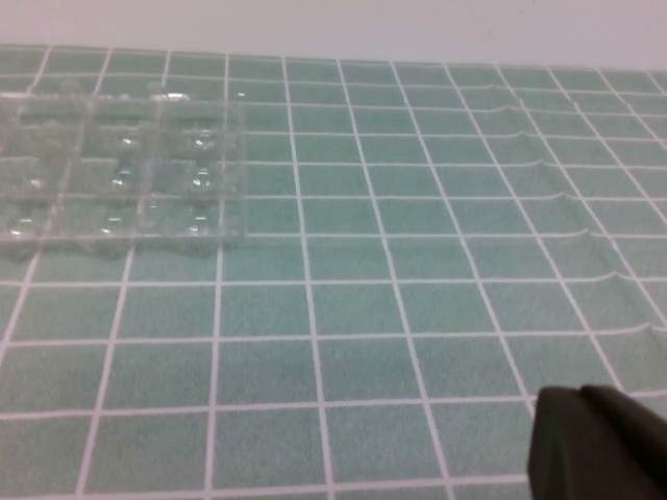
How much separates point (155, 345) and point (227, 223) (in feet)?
0.32

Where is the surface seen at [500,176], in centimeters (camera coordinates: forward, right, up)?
(43.4, 11.6, 6.0)

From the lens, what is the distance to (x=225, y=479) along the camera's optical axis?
0.25 metres

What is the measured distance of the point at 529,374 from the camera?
30.8 centimetres

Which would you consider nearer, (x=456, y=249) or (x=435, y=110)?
(x=456, y=249)

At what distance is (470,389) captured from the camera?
0.978 feet

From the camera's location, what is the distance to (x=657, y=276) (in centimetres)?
37.1

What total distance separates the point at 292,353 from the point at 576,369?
0.14 meters

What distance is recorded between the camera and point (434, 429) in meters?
0.28

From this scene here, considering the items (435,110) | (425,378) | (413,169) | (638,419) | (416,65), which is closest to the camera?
(638,419)

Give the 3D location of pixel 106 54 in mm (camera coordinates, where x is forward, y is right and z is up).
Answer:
(509, -180, 167)

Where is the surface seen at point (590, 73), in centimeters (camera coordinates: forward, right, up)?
(56.9, 23.1, 17.0)

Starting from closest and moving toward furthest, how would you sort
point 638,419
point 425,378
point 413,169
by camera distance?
point 638,419, point 425,378, point 413,169

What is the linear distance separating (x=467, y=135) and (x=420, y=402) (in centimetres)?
24.7

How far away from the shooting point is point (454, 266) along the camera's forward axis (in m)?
0.36

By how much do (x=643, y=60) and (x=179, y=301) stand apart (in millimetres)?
486

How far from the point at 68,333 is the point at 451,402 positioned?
18.2 cm

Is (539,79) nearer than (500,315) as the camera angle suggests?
No

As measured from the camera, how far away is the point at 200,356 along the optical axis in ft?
0.97

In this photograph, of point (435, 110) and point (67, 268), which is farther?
point (435, 110)

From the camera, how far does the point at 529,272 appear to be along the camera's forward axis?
36.3 centimetres

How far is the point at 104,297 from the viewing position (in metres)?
0.32

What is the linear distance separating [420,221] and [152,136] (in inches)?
7.47
